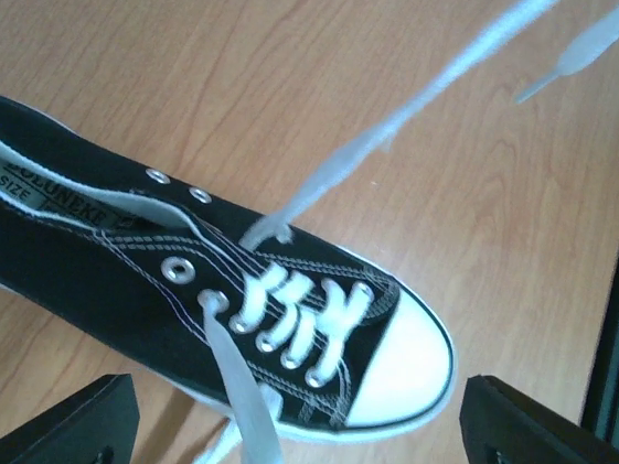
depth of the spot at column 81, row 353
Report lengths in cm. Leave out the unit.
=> 17.5
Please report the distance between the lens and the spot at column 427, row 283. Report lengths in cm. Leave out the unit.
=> 25.9
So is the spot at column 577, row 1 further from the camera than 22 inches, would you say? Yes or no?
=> No
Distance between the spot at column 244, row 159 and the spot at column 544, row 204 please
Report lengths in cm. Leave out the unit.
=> 22.4
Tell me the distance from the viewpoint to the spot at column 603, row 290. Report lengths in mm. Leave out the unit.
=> 330
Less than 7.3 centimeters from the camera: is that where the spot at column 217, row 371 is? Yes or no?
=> No
